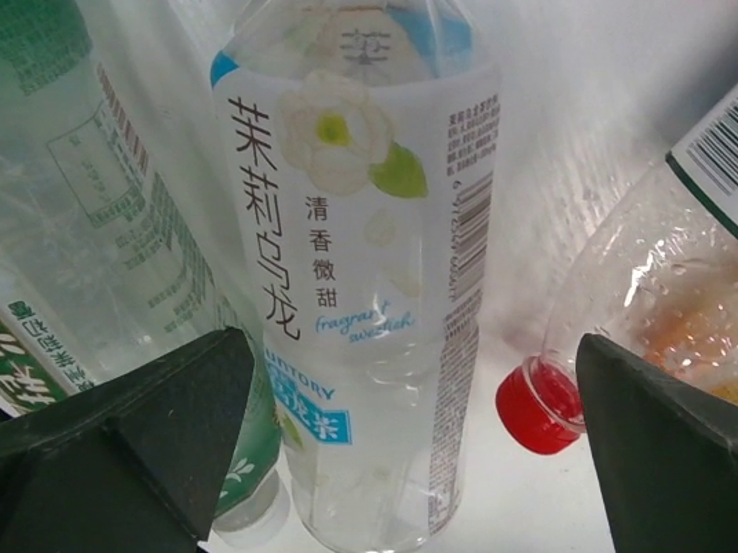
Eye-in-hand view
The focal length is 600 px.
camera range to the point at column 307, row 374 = 15.5 centimetres
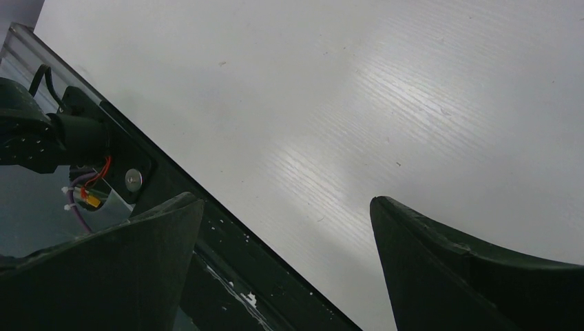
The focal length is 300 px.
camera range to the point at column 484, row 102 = 23.4 centimetres
